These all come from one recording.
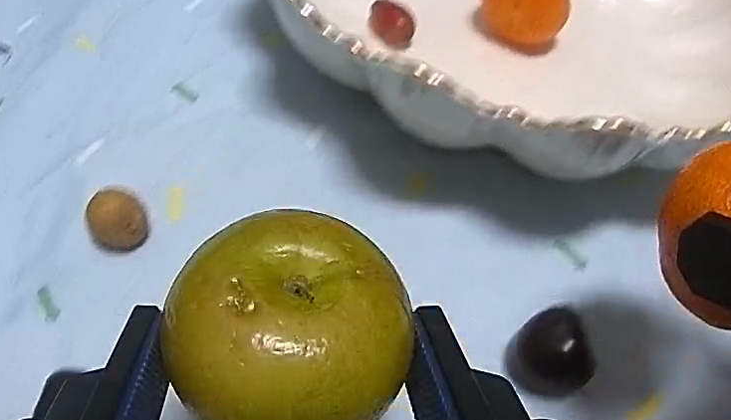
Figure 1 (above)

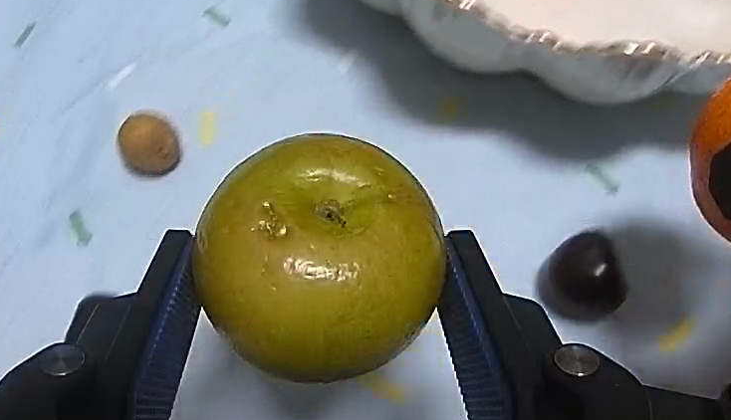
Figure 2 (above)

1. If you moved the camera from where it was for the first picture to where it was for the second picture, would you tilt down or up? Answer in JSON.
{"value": "down"}
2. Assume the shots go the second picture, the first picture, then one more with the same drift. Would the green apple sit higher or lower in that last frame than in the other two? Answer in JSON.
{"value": "lower"}
